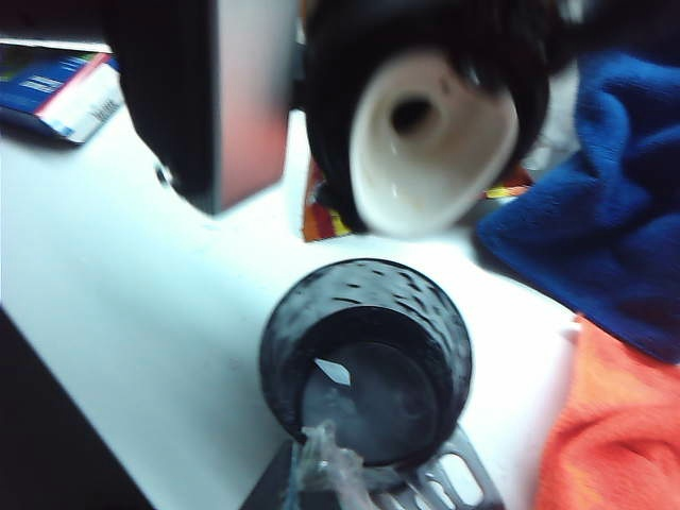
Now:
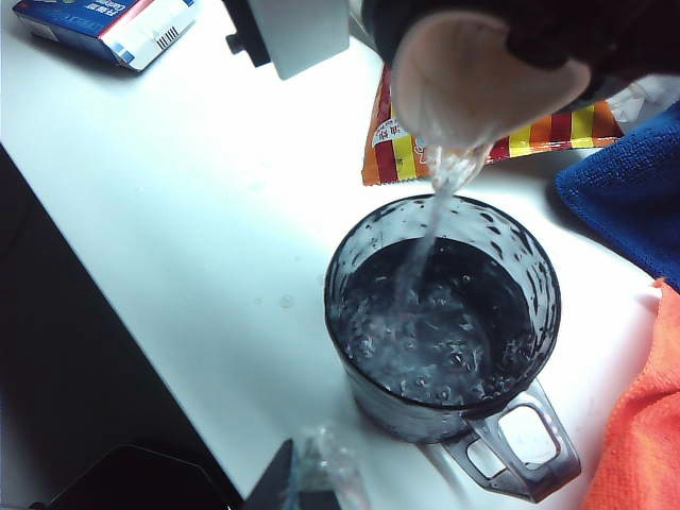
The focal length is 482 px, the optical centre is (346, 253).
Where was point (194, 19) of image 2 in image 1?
hidden
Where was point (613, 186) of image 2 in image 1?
[528, 231]
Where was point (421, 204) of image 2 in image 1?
[346, 267]
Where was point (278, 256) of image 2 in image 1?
[224, 318]
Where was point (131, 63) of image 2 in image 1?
[70, 136]
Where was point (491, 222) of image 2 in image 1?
[411, 280]
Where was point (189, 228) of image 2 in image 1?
[133, 297]
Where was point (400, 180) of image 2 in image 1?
[338, 235]
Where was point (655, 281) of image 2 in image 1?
[575, 316]
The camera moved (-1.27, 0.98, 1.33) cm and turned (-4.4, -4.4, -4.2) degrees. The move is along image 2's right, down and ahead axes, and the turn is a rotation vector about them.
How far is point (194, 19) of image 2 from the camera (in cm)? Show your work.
Same point in image 1: hidden, so can't triangulate
Depth ≈ 38.1 cm
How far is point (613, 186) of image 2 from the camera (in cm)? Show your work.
Same point in image 1: (528, 231)
Lens distortion: small
Without the rotation = (528, 231) rotated by (4.4, 4.4, 4.2) degrees = (575, 208)
Shift in x = 575 - 613 = -38 px
Pixels from centre = 575 - 346 = 229 px
Depth = (focal length * move right - pixels from centre * move ahead) / shift = (482 * (-1.27) - 229 * 1.33) / (-38) = (-612.14 - 304.57) / (-38) = -916.71 / (-38) = 24.1 cm
